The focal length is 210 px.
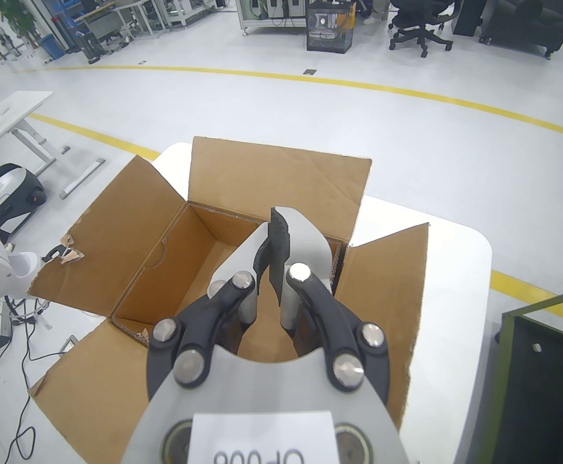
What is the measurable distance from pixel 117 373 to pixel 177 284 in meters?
0.194

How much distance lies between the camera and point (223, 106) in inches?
79.70

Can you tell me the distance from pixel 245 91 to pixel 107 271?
230.9 cm

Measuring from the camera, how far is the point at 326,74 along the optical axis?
2.071 m

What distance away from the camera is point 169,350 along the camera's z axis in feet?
0.215

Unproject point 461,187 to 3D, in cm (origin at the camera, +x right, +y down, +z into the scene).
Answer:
(114.4, -22.1, 120.6)

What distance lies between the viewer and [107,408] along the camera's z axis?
0.217 m

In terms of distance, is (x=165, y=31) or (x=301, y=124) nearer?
(x=301, y=124)

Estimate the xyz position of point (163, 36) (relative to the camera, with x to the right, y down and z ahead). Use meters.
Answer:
(-2.054, -3.487, 3.667)

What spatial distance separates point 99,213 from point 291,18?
3518 millimetres

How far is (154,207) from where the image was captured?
13.79 inches

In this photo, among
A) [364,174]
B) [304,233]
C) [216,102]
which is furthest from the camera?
[216,102]

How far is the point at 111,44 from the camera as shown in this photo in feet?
13.095

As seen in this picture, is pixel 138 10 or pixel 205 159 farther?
pixel 138 10

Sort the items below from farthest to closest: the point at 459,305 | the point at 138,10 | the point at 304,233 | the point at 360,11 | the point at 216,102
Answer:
the point at 138,10 > the point at 360,11 > the point at 216,102 > the point at 459,305 > the point at 304,233

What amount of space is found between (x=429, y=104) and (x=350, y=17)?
4.420 ft

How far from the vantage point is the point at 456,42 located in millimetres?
2157

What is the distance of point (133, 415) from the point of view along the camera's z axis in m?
0.214

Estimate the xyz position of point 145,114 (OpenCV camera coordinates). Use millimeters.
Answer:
(-1376, -1178, 2194)

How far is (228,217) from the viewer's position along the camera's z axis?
38.3 cm

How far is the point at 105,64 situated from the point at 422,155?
4987mm

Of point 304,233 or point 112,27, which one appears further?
point 112,27

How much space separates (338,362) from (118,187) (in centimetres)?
35.2
